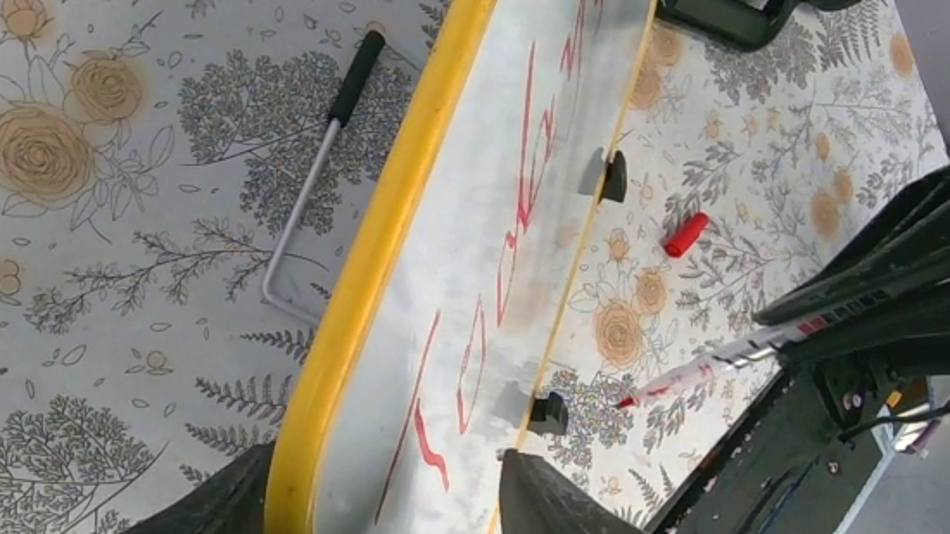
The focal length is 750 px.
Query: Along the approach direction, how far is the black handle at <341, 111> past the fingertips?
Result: About 249 mm.
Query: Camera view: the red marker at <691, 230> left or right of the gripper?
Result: Right.
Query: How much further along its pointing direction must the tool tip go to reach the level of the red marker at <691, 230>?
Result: About 304 mm.
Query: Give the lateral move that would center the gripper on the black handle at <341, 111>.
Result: 28 mm to the left.
